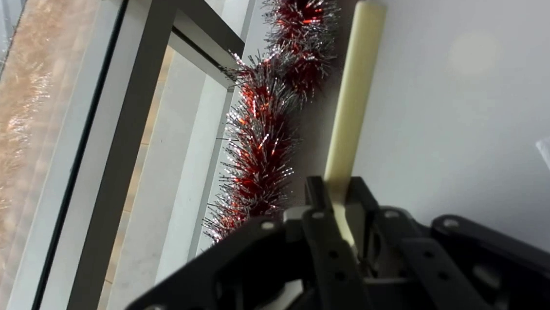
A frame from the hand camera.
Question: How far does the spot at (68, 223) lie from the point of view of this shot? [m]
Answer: In camera coordinates, the spot at (68, 223) has a depth of 0.500 meters.

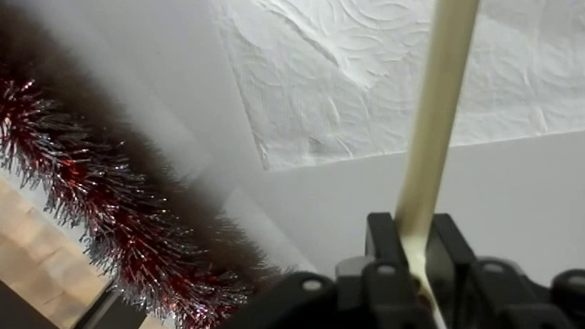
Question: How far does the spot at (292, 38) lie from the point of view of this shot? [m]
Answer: In camera coordinates, the spot at (292, 38) has a depth of 0.344 meters.

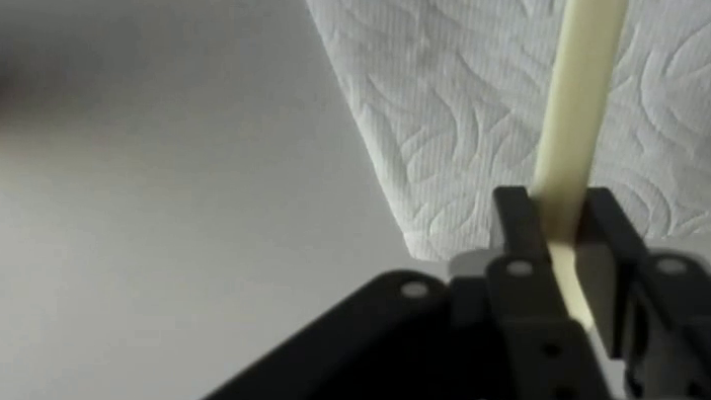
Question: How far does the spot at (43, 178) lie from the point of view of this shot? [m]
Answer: In camera coordinates, the spot at (43, 178) has a depth of 0.266 meters.

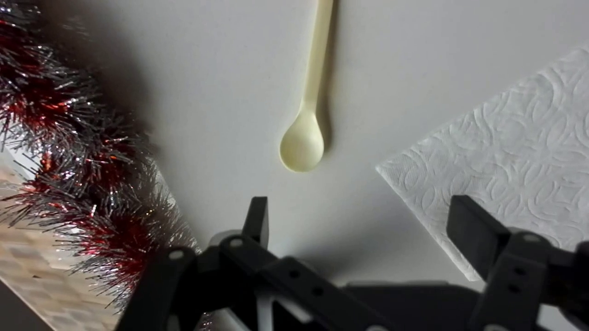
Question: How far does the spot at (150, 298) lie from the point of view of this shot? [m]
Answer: In camera coordinates, the spot at (150, 298) has a depth of 0.089 meters.

